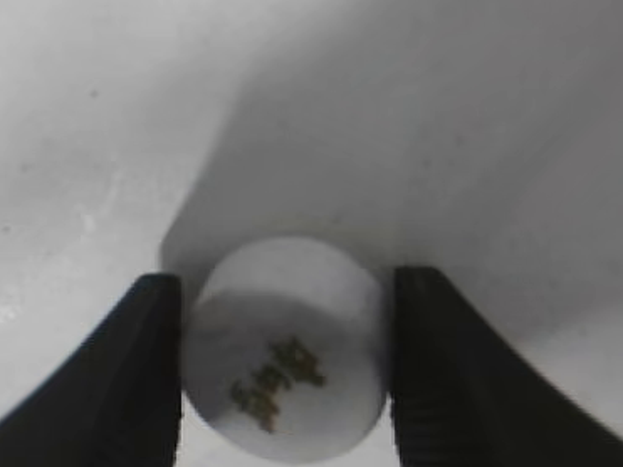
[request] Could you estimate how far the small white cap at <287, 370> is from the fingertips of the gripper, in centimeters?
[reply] I estimate 1.5 centimeters.
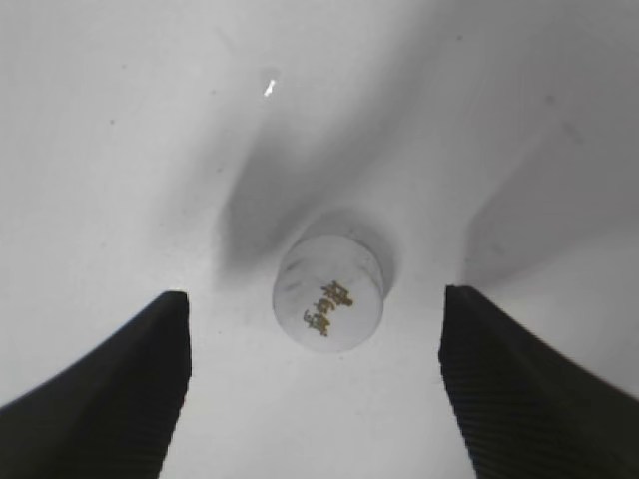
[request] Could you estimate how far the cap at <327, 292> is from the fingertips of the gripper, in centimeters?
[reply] I estimate 0.8 centimeters.
